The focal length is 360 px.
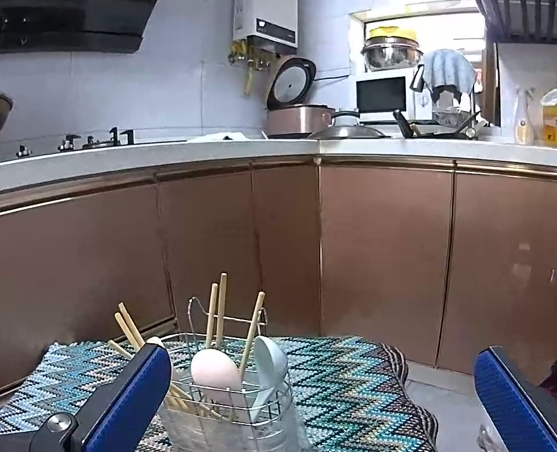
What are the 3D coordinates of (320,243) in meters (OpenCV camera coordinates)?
(0.143, 0.061, 1.208)

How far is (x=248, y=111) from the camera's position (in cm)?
163.6

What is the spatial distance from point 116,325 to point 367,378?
505 mm

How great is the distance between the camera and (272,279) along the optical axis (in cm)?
103.7

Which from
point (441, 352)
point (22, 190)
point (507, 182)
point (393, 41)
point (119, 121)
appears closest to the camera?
point (22, 190)

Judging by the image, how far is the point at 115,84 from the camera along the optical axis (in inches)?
44.18

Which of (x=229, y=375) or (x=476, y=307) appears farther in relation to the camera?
(x=476, y=307)

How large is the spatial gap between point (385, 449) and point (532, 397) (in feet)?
1.04

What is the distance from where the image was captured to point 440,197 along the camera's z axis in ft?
3.01

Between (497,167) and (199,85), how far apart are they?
3.859ft

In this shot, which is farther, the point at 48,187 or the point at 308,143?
the point at 308,143

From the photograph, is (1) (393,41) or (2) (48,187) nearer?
(2) (48,187)

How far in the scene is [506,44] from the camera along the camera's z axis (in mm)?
1101

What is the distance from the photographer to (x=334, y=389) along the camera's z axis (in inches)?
17.08

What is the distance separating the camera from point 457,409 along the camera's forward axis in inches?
35.11

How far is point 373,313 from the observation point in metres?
1.13

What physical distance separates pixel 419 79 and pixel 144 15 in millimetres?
1003

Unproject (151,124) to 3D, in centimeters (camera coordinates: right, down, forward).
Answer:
(-49.0, -38.8, 126.7)

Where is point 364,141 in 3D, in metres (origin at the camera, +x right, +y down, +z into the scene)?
(0.254, -0.257, 1.034)

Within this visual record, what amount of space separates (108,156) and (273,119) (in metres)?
1.08

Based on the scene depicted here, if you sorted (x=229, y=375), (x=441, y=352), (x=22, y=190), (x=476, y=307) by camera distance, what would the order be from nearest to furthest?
(x=229, y=375)
(x=22, y=190)
(x=476, y=307)
(x=441, y=352)

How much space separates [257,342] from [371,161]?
0.84 metres

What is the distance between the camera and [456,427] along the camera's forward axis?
2.688 feet
